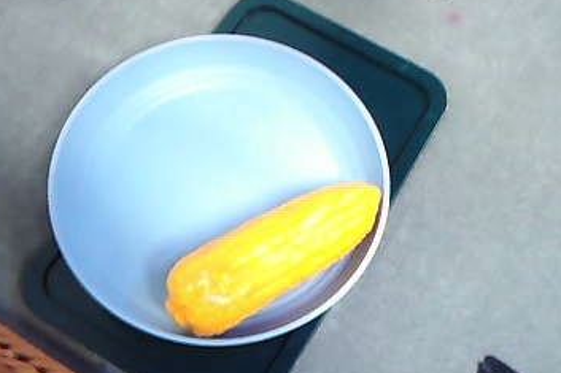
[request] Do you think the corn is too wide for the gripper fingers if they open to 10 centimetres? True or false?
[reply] False.
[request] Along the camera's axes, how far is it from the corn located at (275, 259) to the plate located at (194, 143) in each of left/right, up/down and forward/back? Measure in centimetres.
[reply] Left by 5.6 centimetres / up by 7.1 centimetres / forward by 6.9 centimetres.
